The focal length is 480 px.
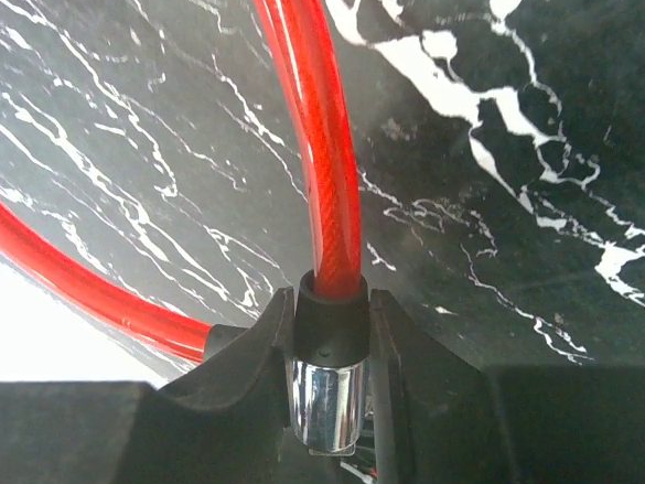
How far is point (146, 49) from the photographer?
0.158 m

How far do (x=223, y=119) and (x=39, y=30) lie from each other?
0.079 m

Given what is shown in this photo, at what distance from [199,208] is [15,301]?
19.30 inches

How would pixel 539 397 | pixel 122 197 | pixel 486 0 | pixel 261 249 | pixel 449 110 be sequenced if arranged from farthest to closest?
pixel 122 197 → pixel 261 249 → pixel 449 110 → pixel 486 0 → pixel 539 397

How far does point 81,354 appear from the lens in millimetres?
618

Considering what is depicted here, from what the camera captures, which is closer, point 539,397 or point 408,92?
point 539,397

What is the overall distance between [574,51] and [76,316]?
0.634m

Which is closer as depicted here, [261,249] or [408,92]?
[408,92]

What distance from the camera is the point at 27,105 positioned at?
228mm

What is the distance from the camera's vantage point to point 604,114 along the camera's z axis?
101 millimetres

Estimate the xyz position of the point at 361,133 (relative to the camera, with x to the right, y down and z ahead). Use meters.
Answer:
(0.012, -0.032, 0.141)

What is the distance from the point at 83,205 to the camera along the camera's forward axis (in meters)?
0.291

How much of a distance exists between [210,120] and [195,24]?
1.46 inches

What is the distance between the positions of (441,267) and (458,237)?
0.75 inches

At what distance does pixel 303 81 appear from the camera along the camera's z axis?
0.106 meters

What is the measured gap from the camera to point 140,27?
15.1cm

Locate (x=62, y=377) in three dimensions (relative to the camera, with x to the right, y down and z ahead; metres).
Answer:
(-0.320, 0.167, 0.602)

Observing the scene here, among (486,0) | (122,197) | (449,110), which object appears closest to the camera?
(486,0)

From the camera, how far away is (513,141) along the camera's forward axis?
118mm

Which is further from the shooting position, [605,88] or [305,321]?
[305,321]

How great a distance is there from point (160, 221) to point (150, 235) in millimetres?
27

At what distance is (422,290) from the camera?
0.614 feet

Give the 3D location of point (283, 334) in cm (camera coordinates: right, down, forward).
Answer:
(-0.9, 2.2, 11.6)
